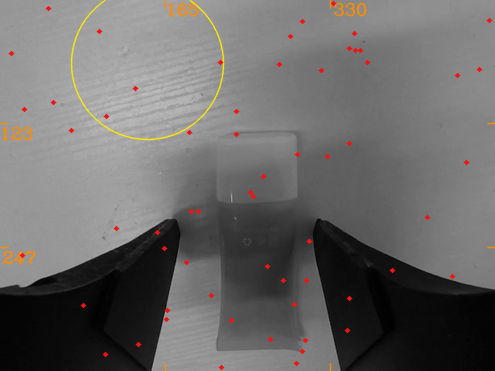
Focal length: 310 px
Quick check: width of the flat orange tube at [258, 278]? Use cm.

3

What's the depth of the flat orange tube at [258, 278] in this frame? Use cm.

14

